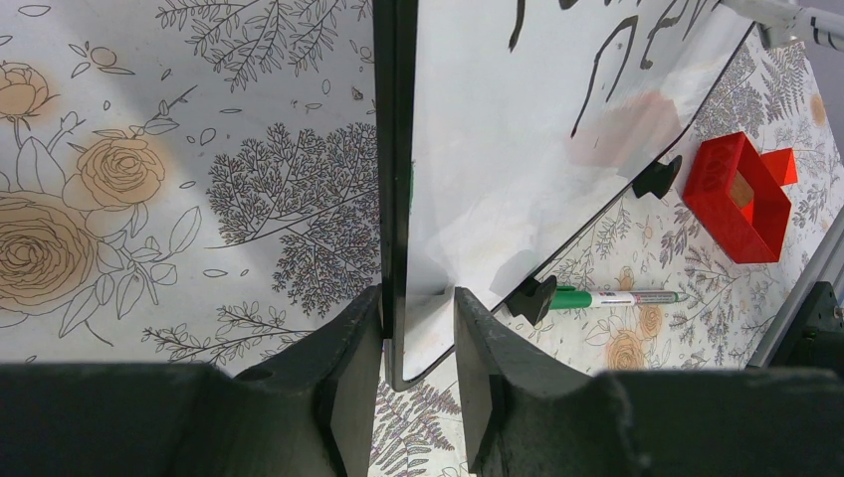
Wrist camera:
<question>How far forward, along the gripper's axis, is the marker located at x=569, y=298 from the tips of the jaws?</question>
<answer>60mm</answer>
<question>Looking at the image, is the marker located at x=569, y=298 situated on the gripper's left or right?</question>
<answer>Right</answer>
